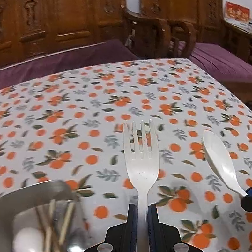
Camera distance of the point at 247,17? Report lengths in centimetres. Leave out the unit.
131.2
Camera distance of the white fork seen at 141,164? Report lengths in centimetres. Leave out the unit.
14.7
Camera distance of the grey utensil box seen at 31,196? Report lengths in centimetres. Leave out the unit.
24.8
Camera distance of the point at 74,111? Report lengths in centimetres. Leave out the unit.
45.0
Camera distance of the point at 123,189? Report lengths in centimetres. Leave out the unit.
29.7
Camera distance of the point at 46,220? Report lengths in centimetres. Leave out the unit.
24.9
